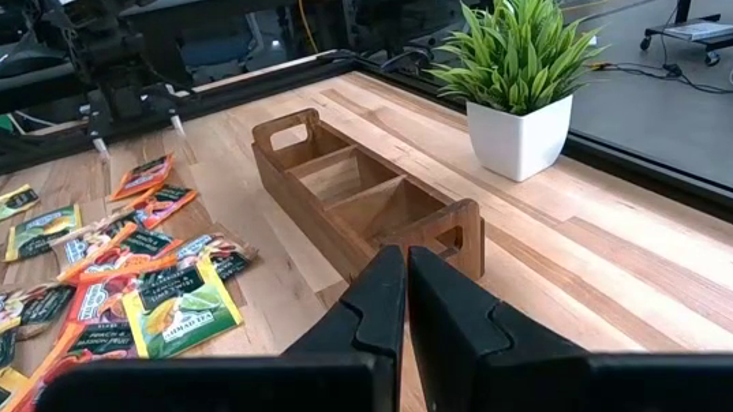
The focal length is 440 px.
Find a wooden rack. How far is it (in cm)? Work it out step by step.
Position in the image: (362, 206)
Endpoints: (332, 264), (390, 162)
Size in the image = sqrt((390 - 332)^2 + (264 - 162)^2) = 117 px
Physical size: about 9.5 cm
Distance from the camera = focal length * physical size / size in the image = 440 * 9.5 / 117 = 35.7 cm
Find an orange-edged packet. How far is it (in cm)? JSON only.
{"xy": [164, 199], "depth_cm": 45.4}
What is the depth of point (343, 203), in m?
0.328
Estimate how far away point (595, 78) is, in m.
2.898
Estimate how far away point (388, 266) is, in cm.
9.0
